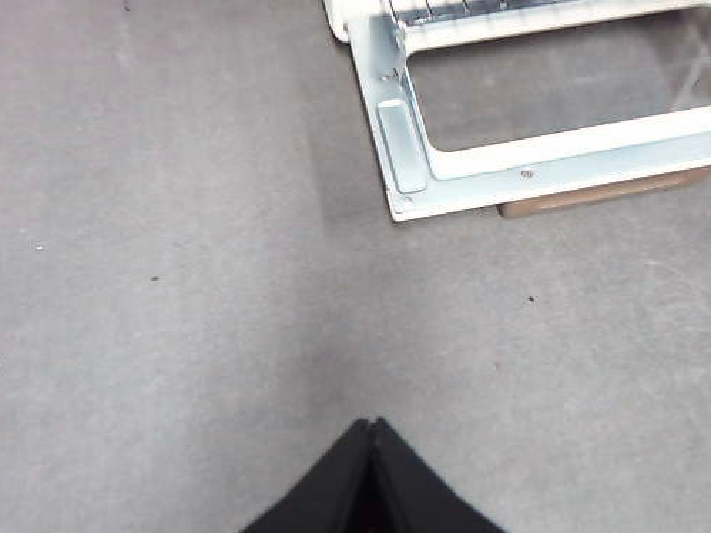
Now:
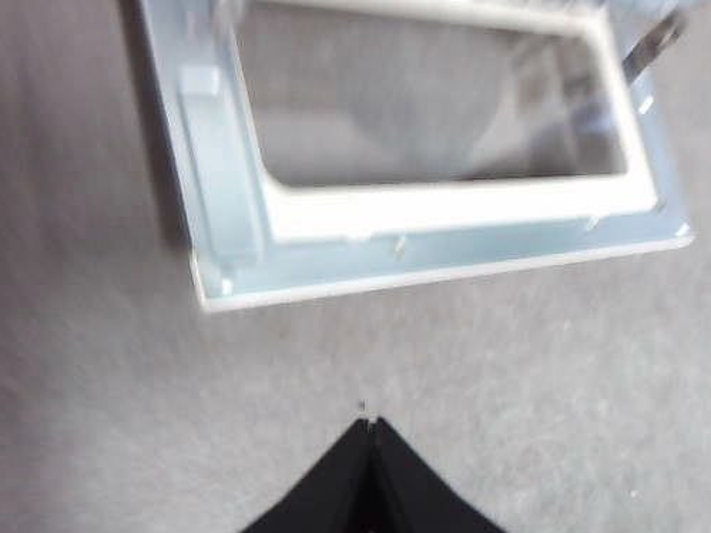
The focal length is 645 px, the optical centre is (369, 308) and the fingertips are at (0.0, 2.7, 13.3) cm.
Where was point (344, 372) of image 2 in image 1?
[515, 278]
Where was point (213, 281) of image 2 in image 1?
[398, 205]
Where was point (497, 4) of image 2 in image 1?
[612, 4]
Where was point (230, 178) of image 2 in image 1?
[408, 151]
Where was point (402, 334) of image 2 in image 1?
[564, 250]
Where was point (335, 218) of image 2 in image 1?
[482, 163]
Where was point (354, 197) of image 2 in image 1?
[495, 148]
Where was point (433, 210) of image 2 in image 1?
[562, 145]
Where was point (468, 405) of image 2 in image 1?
[632, 299]
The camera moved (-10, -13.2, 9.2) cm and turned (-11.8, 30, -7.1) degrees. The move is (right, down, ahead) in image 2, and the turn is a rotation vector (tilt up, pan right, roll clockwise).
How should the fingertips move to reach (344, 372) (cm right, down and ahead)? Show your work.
Match in image 1: (515, 278)
Lens distortion: small
With the camera's turn undone = (515, 278) rotated by (11.8, -30, 7.1) degrees = (179, 134)
Shift in y = 134 - 372 = -238 px
Pixels from centre = 134 - 308 = -174 px
Depth = (focal length * move down - pixels from centre * move ahead) / shift = (645 * (-13.2) - (-174) * 9.2) / (-238) = (-8514 - (-1600.8)) / (-238) = -6913.2 / (-238) = 29.0 cm
Right of the camera = (x - centre x) * depth / focal length = (344 - 369) * 29.0 / 645 = -1.1 cm
Down from the camera = (y - centre y) * depth / focal length = (372 - 308) * 29.0 / 645 = 2.9 cm
Offset = (right, down, depth) - fingertips = (-1.1, 2.9, 29.0) - (0.0, 2.7, 13.3) = (-1.1, 0.2, 15.7) cm
Between the fingers? no
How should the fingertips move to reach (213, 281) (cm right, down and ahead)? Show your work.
Match in image 1: (398, 205)
Lens distortion: small
With the camera's turn undone = (398, 205) rotated by (11.8, -30, 7.1) degrees = (50, 18)
Shift in y = 18 - 281 = -263 px
Pixels from centre = 18 - 308 = -290 px
Depth = (focal length * move down - pixels from centre * move ahead) / shift = (645 * (-13.2) - (-290) * 9.2) / (-263) = (-8514 - (-2668)) / (-263) = -5846 / (-263) = 22.2 cm
Right of the camera = (x - centre x) * depth / focal length = (213 - 369) * 22.2 / 645 = -5.4 cm
Down from the camera = (y - centre y) * depth / focal length = (281 - 308) * 22.2 / 645 = -0.9 cm
Offset = (right, down, depth) - fingertips = (-5.4, -0.9, 22.2) - (0.0, 2.7, 13.3) = (-5.4, -3.6, 8.9) cm
Between the fingers? no
